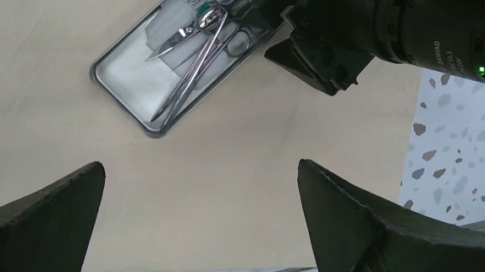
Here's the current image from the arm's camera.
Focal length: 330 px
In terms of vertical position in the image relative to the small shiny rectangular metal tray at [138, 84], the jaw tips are further down.
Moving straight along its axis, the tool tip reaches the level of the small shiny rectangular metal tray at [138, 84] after 14.5 cm.
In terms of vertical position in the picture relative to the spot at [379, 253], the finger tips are further up.
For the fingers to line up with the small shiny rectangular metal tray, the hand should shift 6.7 cm to the left.
